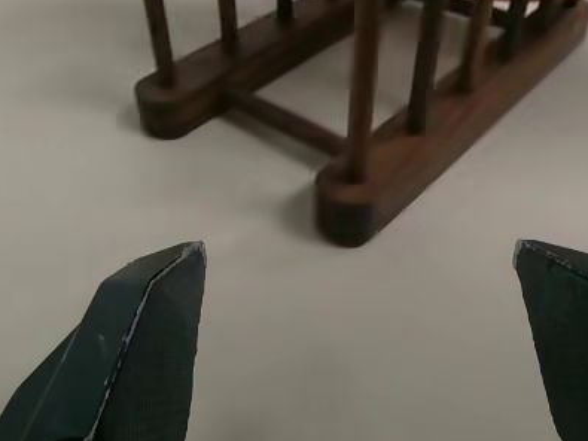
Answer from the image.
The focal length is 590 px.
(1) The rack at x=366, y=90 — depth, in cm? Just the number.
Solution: 17.4
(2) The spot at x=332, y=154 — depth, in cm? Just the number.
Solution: 22.5
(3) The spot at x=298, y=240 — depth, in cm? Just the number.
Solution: 20.2
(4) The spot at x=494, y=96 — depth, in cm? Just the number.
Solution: 24.4
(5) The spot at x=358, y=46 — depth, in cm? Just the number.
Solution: 16.7
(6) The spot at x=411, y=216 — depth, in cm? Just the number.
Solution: 21.2
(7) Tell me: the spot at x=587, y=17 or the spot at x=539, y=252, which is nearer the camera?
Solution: spot at x=539, y=252
